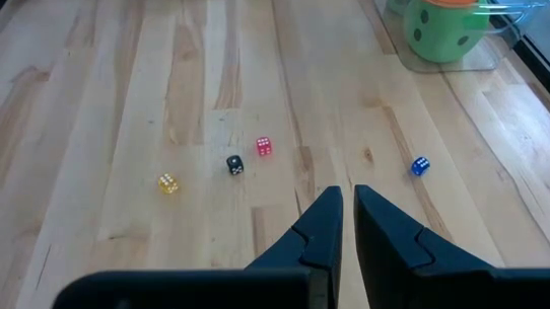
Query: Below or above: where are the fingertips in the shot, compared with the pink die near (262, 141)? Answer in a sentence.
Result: The fingertips appear below the pink die near (262, 141) in the shot.
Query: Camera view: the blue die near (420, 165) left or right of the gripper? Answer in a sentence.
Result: Relative to my fingers, the blue die near (420, 165) is on my right.
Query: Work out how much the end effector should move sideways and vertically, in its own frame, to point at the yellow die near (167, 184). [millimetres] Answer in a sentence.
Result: Aligning the claw with the yellow die near (167, 184) in the tool frame takes 157 mm left and 85 mm down.
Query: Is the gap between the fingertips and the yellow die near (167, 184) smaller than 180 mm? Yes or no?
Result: no
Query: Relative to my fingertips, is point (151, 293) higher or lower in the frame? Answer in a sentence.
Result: Point (151, 293) is lower in the frame.
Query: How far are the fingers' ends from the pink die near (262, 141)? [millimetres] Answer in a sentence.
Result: The straight-line distance between the gripper tips and the pink die near (262, 141) is 250 mm.
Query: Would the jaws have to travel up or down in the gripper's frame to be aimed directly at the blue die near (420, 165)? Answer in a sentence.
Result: To aim directly at the blue die near (420, 165), the end effector must shift, in its own frame, down.
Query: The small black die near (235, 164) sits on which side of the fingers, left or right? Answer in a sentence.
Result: In this image, the small black die near (235, 164) sits on the gripper's left.
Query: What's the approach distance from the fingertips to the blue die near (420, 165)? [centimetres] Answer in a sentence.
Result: Counting only the direction the gripper points, the blue die near (420, 165) is ahead of the jaw tips by 21.7 cm.
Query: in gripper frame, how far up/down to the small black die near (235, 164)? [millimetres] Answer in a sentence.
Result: The TCP, moving up or down in gripper coordinates to center on the small black die near (235, 164), needs to go 72 mm down.
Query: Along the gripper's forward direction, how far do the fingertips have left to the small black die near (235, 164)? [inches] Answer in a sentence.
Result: For the fingertips to be even with the small black die near (235, 164), the arm must advance 7.9 in.
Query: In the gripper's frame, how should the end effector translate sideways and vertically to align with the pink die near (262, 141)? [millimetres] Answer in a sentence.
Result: The sideways and vertical offset from the gripper's axis to the pink die near (262, 141) is 75 mm left and 59 mm down.
